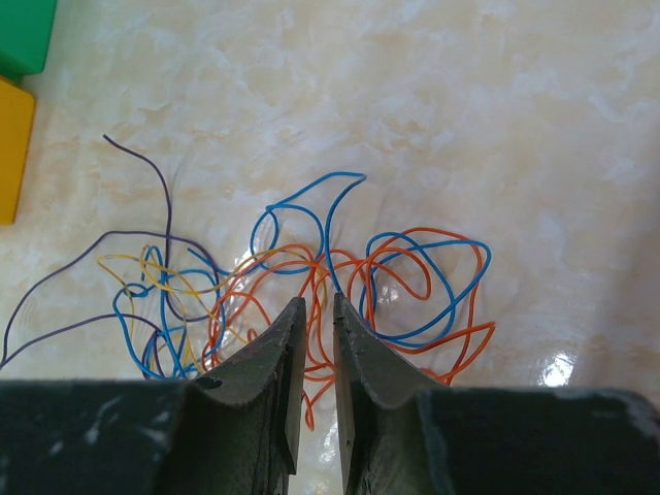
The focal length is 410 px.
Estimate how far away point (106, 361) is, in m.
0.260
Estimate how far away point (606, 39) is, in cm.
20.0
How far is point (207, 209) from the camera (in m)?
0.253
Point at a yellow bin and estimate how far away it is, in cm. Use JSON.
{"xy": [17, 103], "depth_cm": 29.2}
